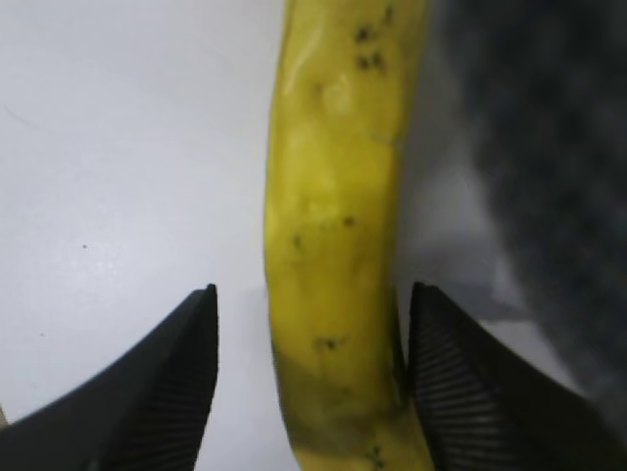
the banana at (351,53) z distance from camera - 4 in
